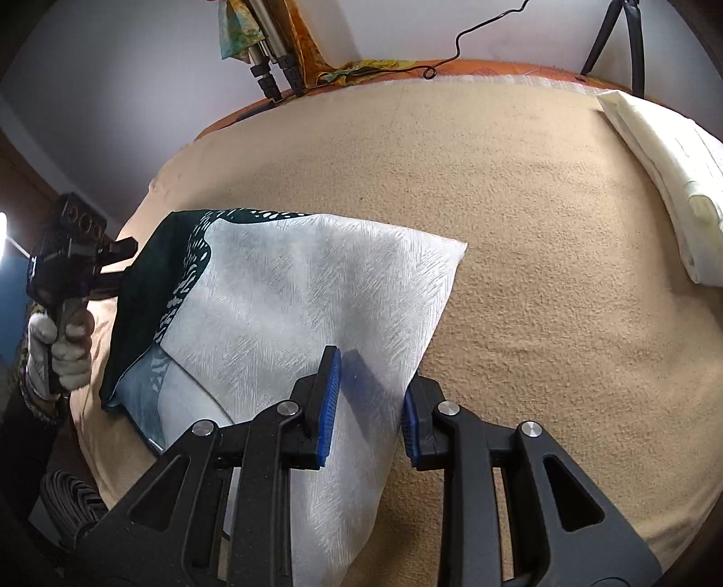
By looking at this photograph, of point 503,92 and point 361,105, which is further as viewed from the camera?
point 361,105

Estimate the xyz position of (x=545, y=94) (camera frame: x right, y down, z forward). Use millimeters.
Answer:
(178, -190, 179)

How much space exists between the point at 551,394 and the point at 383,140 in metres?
0.20

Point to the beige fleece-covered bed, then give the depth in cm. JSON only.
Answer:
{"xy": [542, 271], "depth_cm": 11.3}

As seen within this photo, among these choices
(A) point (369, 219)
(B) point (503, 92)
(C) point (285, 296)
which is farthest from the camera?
(B) point (503, 92)

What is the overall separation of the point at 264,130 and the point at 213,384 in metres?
0.29

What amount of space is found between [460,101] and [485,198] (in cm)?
13.3

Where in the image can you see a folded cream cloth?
(669, 181)

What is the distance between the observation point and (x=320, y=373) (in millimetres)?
92

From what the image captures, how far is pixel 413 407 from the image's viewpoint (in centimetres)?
7.8

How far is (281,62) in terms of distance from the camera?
0.28m

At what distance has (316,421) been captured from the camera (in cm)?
7.1

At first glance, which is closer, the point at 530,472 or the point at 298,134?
the point at 530,472

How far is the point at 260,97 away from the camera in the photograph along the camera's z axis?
393 millimetres

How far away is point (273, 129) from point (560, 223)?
0.30m

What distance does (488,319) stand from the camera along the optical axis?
112mm

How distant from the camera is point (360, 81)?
0.28m

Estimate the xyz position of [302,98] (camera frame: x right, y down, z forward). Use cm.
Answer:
(-8.3, -25.6, 30.7)

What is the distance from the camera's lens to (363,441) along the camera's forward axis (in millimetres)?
98
